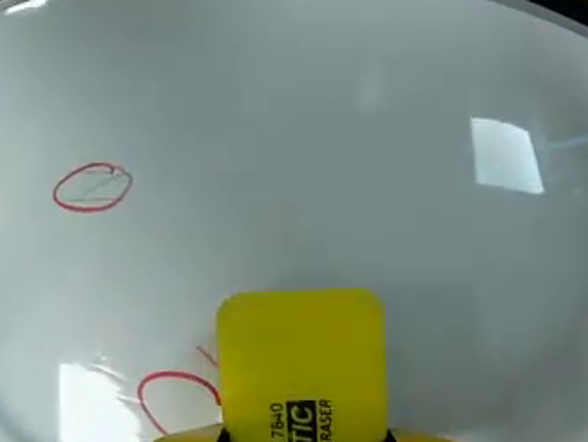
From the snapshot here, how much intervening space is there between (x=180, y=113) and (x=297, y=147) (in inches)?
2.12

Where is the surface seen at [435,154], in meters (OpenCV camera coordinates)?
(0.058, -0.029, 0.150)

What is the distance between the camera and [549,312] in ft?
0.432

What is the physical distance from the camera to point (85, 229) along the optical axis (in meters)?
0.142

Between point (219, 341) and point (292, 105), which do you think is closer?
point (219, 341)

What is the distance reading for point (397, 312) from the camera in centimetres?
13.3

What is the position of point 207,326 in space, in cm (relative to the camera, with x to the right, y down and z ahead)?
(-3.2, 3.8, 13.1)

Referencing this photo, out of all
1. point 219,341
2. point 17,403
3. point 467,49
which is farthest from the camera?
point 467,49

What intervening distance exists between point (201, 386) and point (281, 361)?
0.048 meters

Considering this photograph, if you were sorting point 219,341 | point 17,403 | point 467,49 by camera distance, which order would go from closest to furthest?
1. point 219,341
2. point 17,403
3. point 467,49

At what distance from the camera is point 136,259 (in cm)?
13.8

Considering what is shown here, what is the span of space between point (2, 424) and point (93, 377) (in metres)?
0.063

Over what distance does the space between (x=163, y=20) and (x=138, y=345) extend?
0.519ft

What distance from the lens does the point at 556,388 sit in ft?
0.402

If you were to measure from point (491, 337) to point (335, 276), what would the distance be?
67 mm

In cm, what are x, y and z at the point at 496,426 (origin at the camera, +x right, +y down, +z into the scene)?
(8.0, 7.9, 11.9)

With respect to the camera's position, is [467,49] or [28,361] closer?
[28,361]

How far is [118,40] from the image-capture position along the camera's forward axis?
0.561ft

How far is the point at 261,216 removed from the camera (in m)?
0.143

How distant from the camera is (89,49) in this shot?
0.170 m

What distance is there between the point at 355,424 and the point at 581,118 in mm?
193

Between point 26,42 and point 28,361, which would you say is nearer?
point 28,361

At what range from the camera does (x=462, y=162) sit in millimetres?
150
